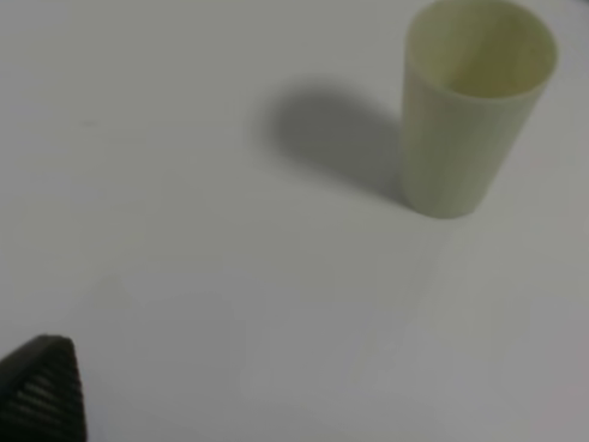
Measure the straight-line distance from the spot at (x=263, y=338) to the spot at (x=478, y=373). [centimetres] -> 9.6 cm
Of the spot at (x=143, y=103) and the spot at (x=546, y=412), is the latter farther from the camera? -> Nope
Is the spot at (x=326, y=6) nearer the camera than the spot at (x=263, y=338), or is it the reverse? -> The spot at (x=263, y=338)
Work out how far the spot at (x=478, y=373) is from the camera's viewpoint. [centimetres] -> 32.0 cm
What's the depth to the spot at (x=503, y=315)? [centimetres] -> 33.9 cm
